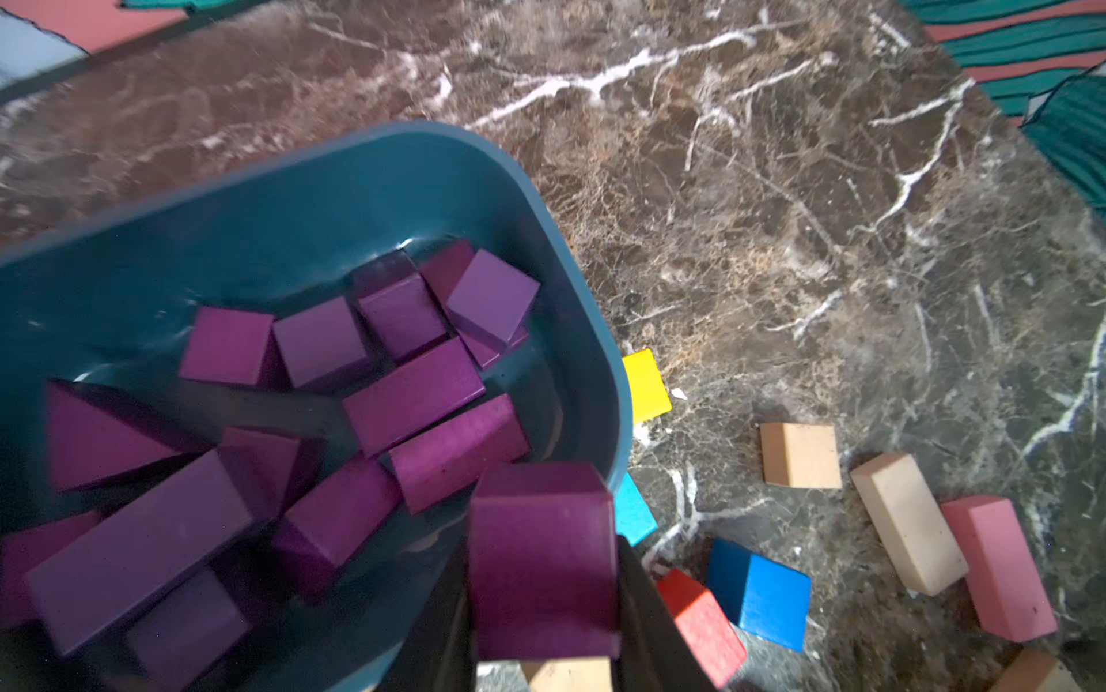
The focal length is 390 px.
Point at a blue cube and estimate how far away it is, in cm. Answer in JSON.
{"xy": [762, 592], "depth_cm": 16.8}
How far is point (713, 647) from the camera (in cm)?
16.0
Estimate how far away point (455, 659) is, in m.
0.065
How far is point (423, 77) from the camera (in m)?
0.240
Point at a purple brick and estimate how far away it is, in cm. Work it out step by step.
Position in the image: (543, 575)
Edge pixels: (469, 565), (616, 558)
Apparent size = √((616 − 469)² + (565 − 558)²) = 147 px
Physical size ≈ 2.9 cm
Depth = focal length × physical size ÷ apparent size = 390 × 2.9 ÷ 147 = 7.7 cm
